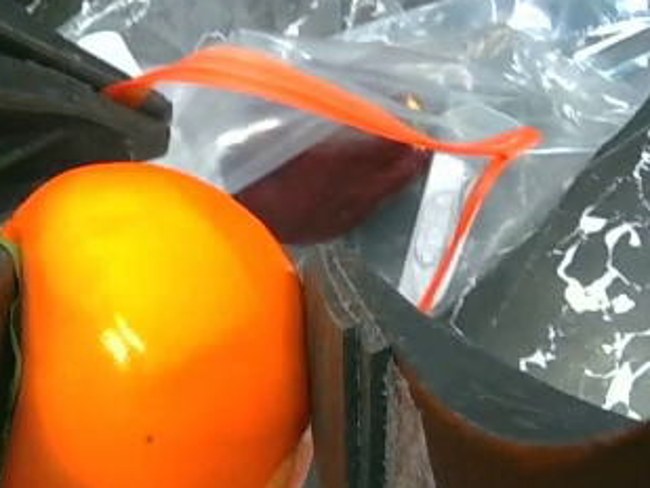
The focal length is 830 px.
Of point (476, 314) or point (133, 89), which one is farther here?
point (476, 314)

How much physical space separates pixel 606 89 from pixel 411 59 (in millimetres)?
85

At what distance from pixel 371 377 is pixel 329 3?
346 mm

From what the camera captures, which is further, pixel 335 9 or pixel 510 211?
pixel 335 9

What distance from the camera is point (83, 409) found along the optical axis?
0.119 metres

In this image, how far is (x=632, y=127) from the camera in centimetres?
35.7

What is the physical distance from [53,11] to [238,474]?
16.70 inches

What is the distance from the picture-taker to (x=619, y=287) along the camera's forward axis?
34.3 centimetres

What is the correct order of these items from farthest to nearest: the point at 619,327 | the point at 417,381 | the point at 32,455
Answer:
the point at 619,327 → the point at 32,455 → the point at 417,381

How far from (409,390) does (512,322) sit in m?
0.275

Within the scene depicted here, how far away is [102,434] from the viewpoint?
11.8cm

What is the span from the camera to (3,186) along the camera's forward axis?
0.202 m

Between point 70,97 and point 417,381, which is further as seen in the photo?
point 70,97

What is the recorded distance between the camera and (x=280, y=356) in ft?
0.438

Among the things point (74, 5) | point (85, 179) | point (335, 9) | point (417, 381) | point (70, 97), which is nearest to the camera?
point (417, 381)

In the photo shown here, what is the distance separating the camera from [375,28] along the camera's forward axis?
40.1 centimetres

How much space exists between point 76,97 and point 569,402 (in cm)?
14.3

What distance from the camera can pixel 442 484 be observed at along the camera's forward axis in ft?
0.248

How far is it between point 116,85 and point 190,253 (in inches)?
3.67

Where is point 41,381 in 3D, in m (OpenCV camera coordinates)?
(-0.042, 0.020, 0.119)

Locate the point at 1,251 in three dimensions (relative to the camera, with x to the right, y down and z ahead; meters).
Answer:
(-0.052, 0.001, 0.129)

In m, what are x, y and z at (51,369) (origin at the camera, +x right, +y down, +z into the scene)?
(-0.040, 0.018, 0.119)

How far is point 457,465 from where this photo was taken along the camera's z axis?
7.2 centimetres
